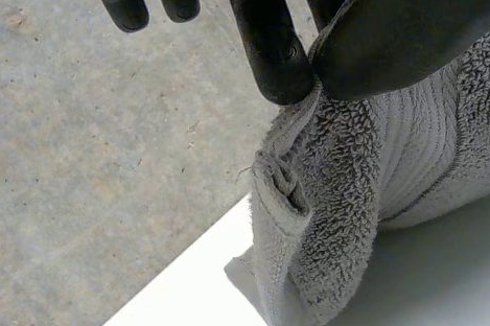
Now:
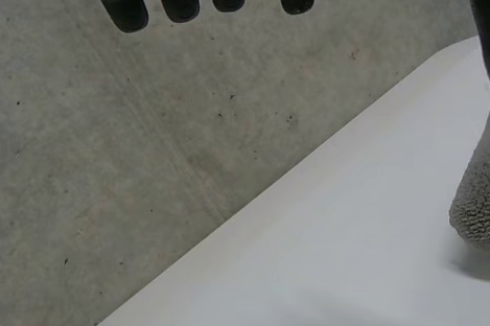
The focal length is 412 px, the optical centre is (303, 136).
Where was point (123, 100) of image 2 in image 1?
[215, 25]
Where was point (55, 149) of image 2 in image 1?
[164, 72]
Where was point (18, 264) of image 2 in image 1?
[145, 172]
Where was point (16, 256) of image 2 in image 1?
[143, 165]
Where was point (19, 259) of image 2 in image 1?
[146, 168]
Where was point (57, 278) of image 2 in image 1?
[178, 184]
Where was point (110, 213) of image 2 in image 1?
[214, 128]
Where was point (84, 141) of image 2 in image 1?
[186, 64]
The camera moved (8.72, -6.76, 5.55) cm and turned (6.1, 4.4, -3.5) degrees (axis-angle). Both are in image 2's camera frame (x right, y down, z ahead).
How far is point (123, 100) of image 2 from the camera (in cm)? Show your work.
Same point in image 1: (215, 25)
Lens distortion: small
With the camera's turn undone = (215, 25) rotated by (-6.1, -4.4, 3.5) degrees = (189, 63)
Shift in x = 189 - 123 = 66 px
Pixels from centre = 189 - 303 = -114 px
Depth = (focal length · move right - pixels from centre · move ahead) / shift = (412 · 8.72 - (-114) · 5.55) / 66 = (3592.64 - (-632.7)) / 66 = 4225.34 / 66 = 64.0 cm
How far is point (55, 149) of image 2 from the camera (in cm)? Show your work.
Same point in image 1: (164, 72)
Lens distortion: small
With the camera's turn undone = (164, 72) rotated by (-6.1, -4.4, 3.5) degrees = (133, 106)
Shift in x = 133 - 55 = 78 px
Pixels from centre = 133 - 303 = -170 px
Depth = (focal length · move right - pixels from centre · move ahead) / shift = (412 · 8.72 - (-170) · 5.55) / 78 = (3592.64 - (-943.5)) / 78 = 4536.14 / 78 = 58.2 cm
